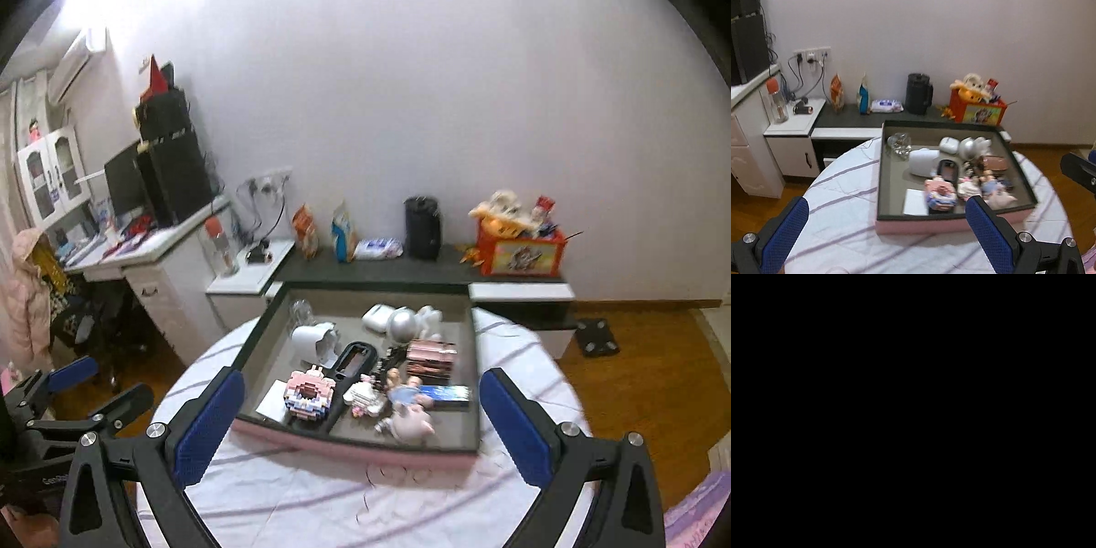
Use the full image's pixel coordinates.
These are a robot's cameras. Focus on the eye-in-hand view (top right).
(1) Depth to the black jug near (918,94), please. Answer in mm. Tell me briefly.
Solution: The black jug near (918,94) sits 1051 mm from the camera.
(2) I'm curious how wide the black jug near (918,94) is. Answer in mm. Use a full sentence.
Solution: To fit around the black jug near (918,94), the fingers should spread 155 mm.
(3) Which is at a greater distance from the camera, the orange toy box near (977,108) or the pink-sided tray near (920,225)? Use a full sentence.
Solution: In terms of distance to the camera, between the orange toy box near (977,108) and the pink-sided tray near (920,225) the larger belongs to the orange toy box.
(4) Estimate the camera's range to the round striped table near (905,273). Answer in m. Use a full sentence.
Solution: The estimated depth of the round striped table near (905,273) from the camera is 0.219 m.
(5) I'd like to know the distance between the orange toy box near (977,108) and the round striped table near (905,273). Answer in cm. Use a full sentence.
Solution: From the orange toy box near (977,108) to the round striped table near (905,273) it is 100.2 cm.
